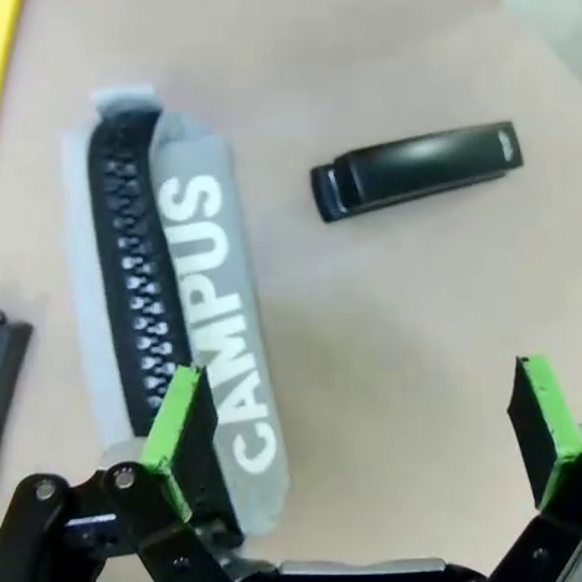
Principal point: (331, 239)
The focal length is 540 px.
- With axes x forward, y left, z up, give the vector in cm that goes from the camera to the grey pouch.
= [20.1, 6.0, -2.4]
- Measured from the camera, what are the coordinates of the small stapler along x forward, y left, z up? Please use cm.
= [26.4, -4.3, 3.5]
